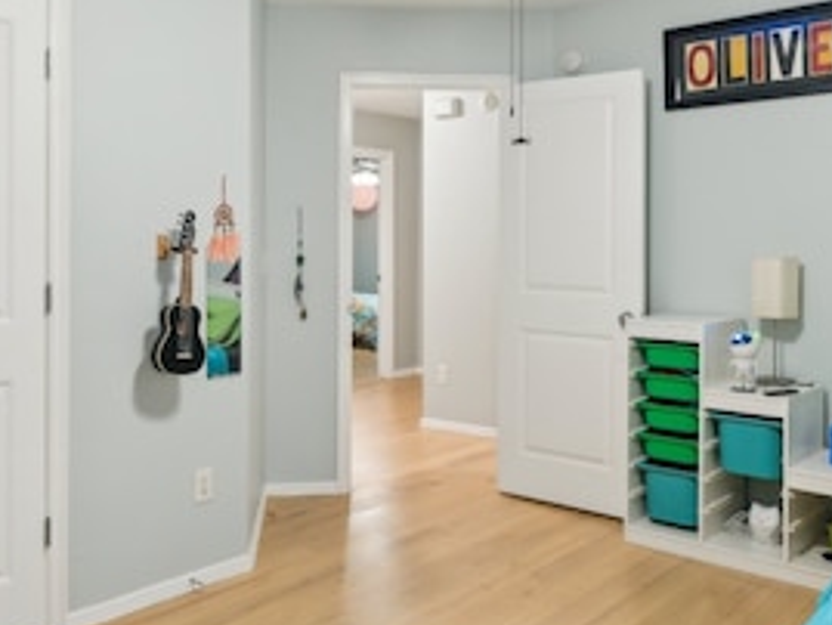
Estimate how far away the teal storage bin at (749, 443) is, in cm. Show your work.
Endpoints: (749, 417), (749, 478)
Actual size ≈ 25.2 cm
Size in pixels = 478 - 417 = 61 px
Focal length ≈ 870 px
Depth = focal length × actual size / size in pixels = 870 × 25.2 / 61 = 359.4 cm
